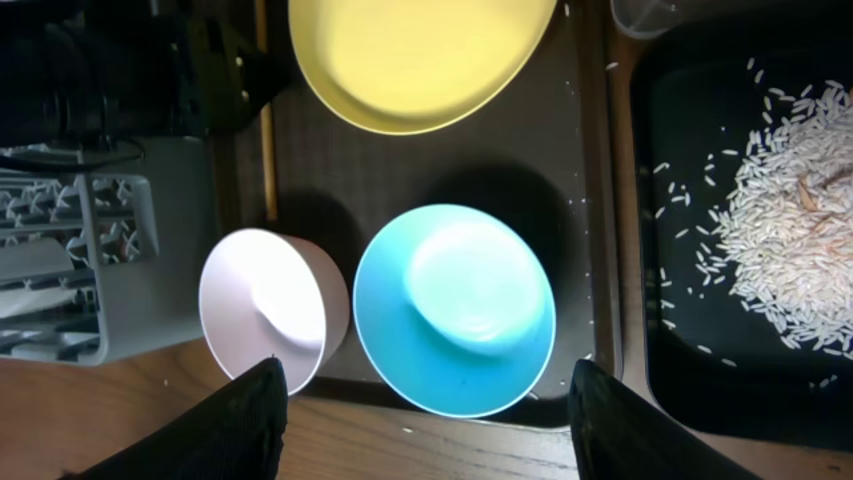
<question>Which of these is nearer to the robot's fingertips: the blue bowl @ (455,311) or the black tray @ (697,95)? Answer in a sentence.</question>
<answer>It's the blue bowl that's closer.</answer>
<question>Could you estimate how far the dark brown serving tray @ (513,162) is from the fingertips of the gripper? Tell me briefly.</question>
<answer>Estimated at 196 millimetres.</answer>
<question>In this picture, how far from the camera is the small white cup @ (273,299)? Tell me briefly.</question>
<answer>Somewhere near 348 millimetres.</answer>
<question>Quick one: lateral offset from the jaws to the small white cup @ (273,299)? Reply in plain English.</question>
<answer>121 millimetres to the left to line up with the small white cup @ (273,299).</answer>
